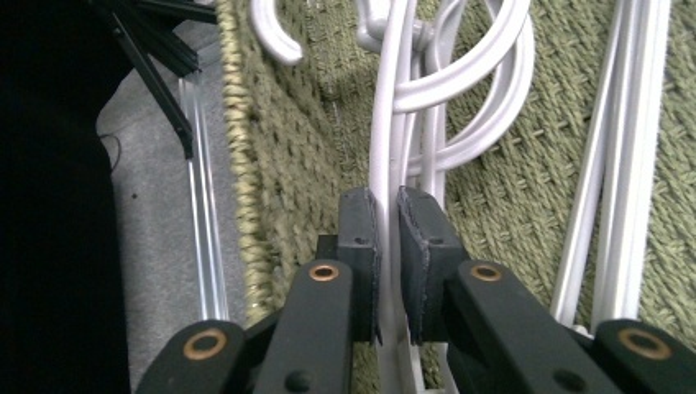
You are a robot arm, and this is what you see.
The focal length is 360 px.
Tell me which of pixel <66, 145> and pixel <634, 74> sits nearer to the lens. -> Pixel <634, 74>
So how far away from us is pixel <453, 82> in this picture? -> 0.095 meters
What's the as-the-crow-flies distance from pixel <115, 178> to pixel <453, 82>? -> 1.422 meters
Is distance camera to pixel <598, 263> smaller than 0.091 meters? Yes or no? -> No
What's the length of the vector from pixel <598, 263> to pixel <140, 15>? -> 1.241 meters
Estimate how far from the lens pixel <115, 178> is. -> 1.239 meters
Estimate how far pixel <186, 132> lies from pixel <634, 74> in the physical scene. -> 1.165 meters
